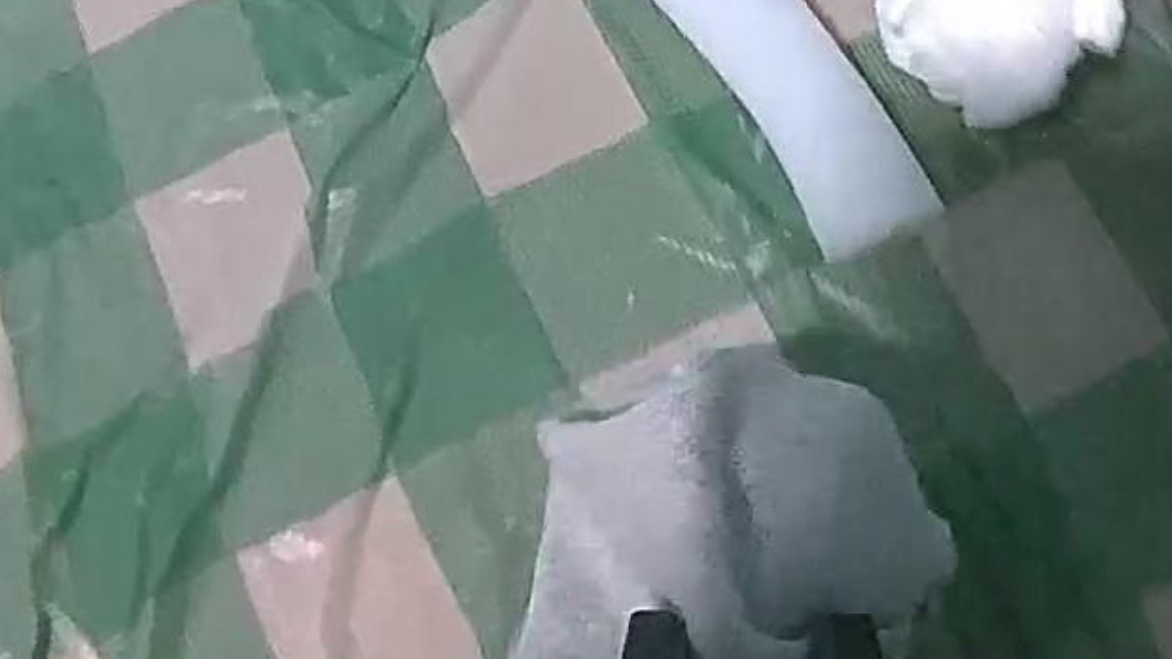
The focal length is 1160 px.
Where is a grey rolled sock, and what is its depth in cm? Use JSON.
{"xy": [739, 538], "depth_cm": 12.4}
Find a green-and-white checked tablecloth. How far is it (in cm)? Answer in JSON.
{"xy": [218, 245], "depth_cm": 17.6}
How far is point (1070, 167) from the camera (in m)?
0.185
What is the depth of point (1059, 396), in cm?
17.3
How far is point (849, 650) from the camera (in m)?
0.112
